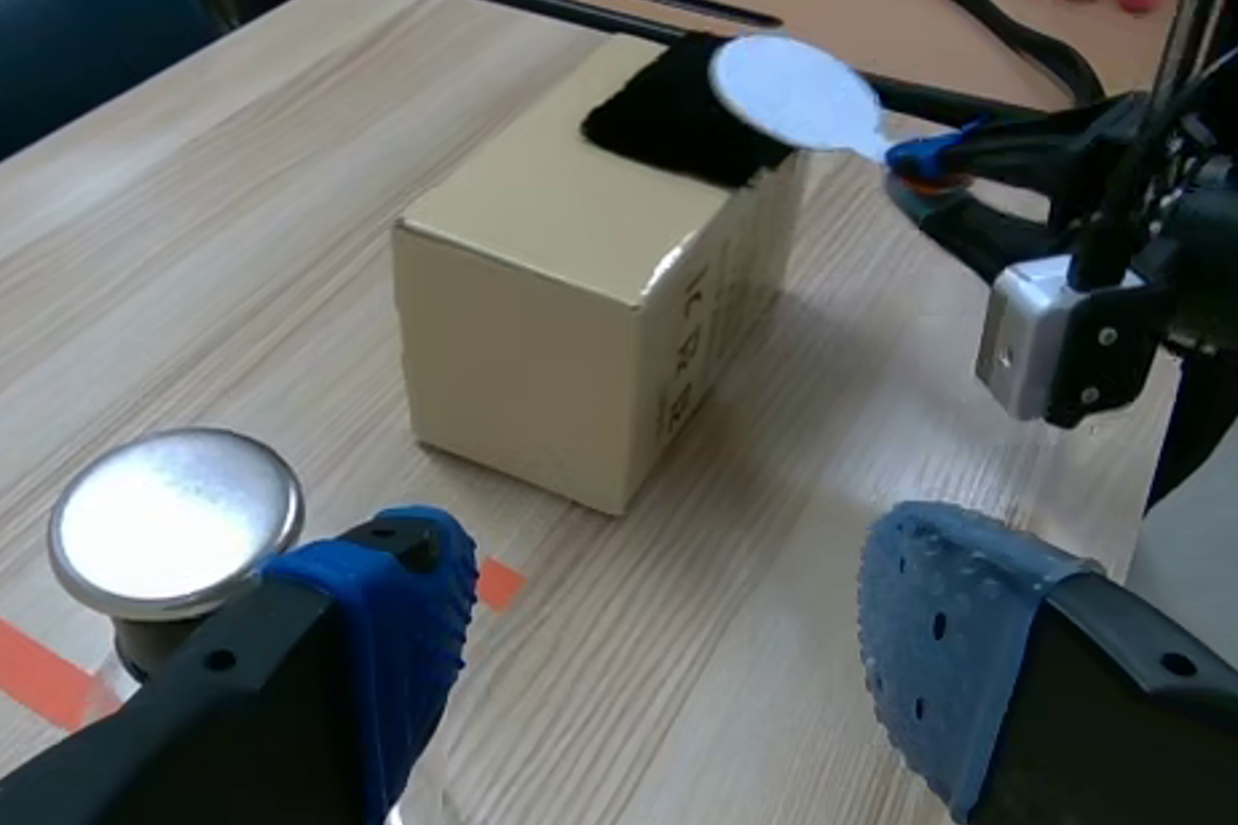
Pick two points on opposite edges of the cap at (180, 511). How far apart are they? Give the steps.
Real size ≈ 4.8 cm
Edge pixels: (85, 604), (255, 441)
Size in the image = √((255 - 85)² + (604 - 441)²) = 236 px
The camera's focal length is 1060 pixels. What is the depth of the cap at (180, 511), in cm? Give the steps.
Distance from the camera = focal length · real size / size in the image = 1060 · 4.8 / 236 = 21.6 cm
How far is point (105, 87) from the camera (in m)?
0.620
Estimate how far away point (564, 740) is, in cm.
34.8
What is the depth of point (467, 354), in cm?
38.5
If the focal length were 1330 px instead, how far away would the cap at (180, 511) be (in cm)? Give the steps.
Distance from the camera = focal length · real size / size in the image = 1330 · 4.8 / 236 = 27.1 cm
